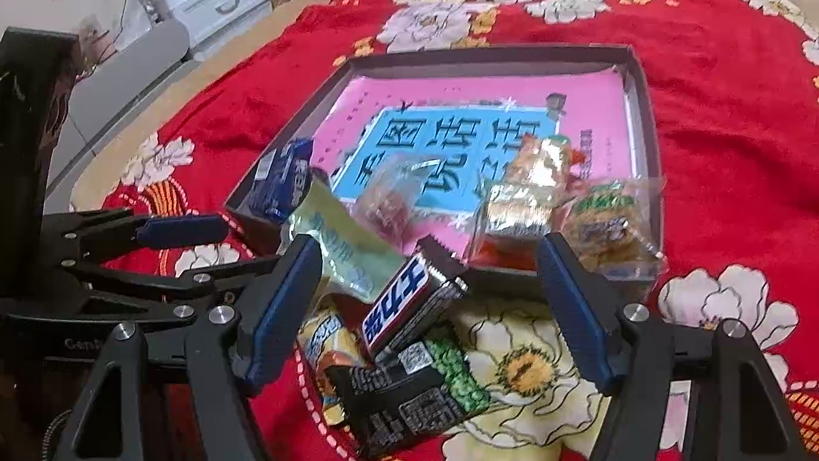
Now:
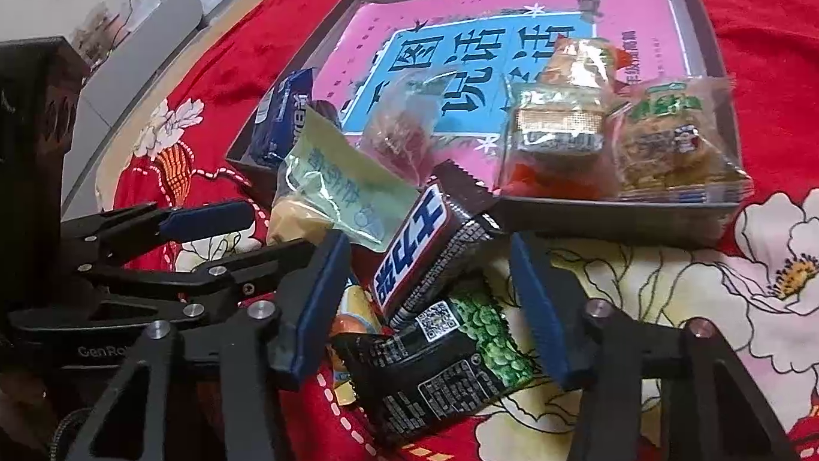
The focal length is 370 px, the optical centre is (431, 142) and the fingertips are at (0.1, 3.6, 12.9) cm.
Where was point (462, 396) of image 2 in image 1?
[433, 417]
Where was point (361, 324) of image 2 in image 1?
[350, 358]
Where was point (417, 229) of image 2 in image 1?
[403, 287]
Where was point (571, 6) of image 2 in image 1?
[540, 103]
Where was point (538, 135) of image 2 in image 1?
[502, 222]
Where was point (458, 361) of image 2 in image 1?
[430, 388]
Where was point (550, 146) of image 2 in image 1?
[510, 232]
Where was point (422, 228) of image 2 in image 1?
[408, 286]
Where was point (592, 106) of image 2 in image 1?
[545, 202]
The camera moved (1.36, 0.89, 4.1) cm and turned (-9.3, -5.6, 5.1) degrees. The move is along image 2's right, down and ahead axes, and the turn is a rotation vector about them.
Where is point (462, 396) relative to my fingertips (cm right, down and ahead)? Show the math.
In image 1: (433, 417)
Lens distortion: too large to triangulate
Depth ≈ 11.1 cm
Right of the camera ≈ 1.1 cm
Down from the camera ≈ 9.2 cm
Offset = (right, down, depth) - fingertips = (1.1, 9.2, 11.1) - (0.1, 3.6, 12.9) = (1.0, 5.6, -1.8) cm
Between the fingers? no
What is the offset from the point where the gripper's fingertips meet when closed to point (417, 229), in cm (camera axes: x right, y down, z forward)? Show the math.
In image 1: (403, 287)
Lens distortion: small
With the camera's turn undone = (403, 287) rotated by (9.3, 5.6, -5.1) degrees = (449, 221)
Shift in x = 449 - 417 = 32 px
Pixels from centre = 449 - 431 = 18 px
Depth = (focal length · move right - pixels from centre · move ahead) / shift = (370 · 1.36 - 18 · 4.1) / 32 = (503.2 - 73.8) / 32 = 429.4 / 32 = 13.4 cm
Right of the camera = (x - centre x) · depth / focal length = (417 - 431) · 13.4 / 370 = -0.5 cm
Down from the camera = (y - centre y) · depth / focal length = (229 - 142) · 13.4 / 370 = 3.2 cm
Offset = (right, down, depth) - fingertips = (-0.5, 3.2, 13.4) - (0.1, 3.6, 12.9) = (-0.6, -0.4, 0.5) cm
Between the fingers? maybe
